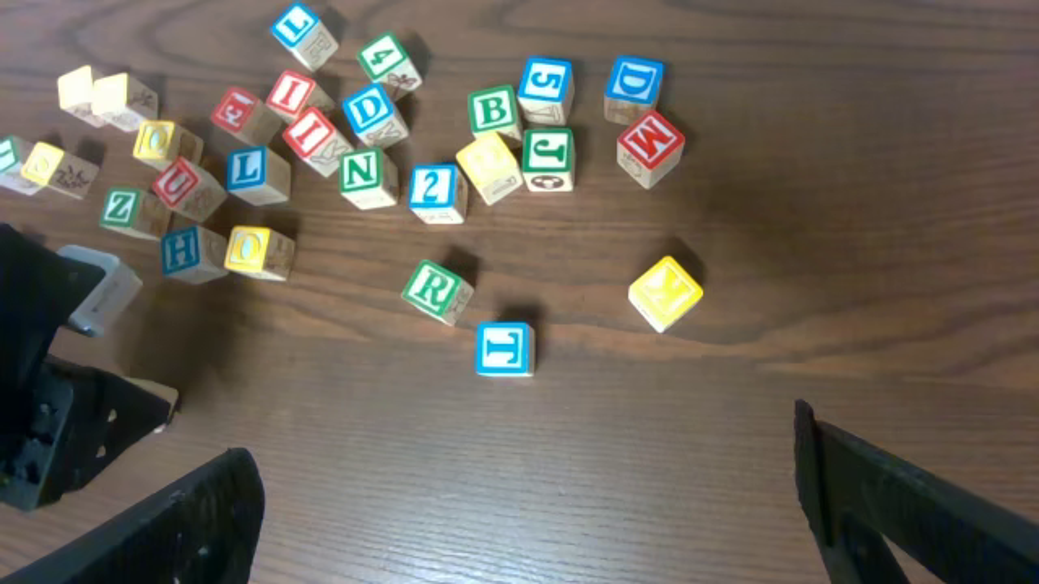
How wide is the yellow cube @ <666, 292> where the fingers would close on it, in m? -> 0.035 m
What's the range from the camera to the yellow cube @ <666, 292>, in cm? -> 29.7 cm
